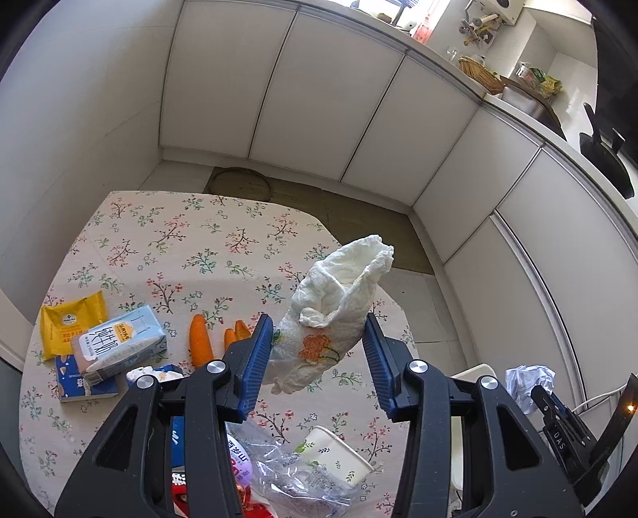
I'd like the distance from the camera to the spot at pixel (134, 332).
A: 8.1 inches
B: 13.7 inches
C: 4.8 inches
A
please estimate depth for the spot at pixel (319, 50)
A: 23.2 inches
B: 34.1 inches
A
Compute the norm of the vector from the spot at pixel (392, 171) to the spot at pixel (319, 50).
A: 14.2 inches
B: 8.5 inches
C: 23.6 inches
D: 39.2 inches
C
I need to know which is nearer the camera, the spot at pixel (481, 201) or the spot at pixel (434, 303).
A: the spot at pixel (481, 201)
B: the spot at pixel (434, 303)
A
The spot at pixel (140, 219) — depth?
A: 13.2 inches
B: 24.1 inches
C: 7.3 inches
A
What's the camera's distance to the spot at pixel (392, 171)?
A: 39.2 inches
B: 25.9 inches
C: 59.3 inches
A
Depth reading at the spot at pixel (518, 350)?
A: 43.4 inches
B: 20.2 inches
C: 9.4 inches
B
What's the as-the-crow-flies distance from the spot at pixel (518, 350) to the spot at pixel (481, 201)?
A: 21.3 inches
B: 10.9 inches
A
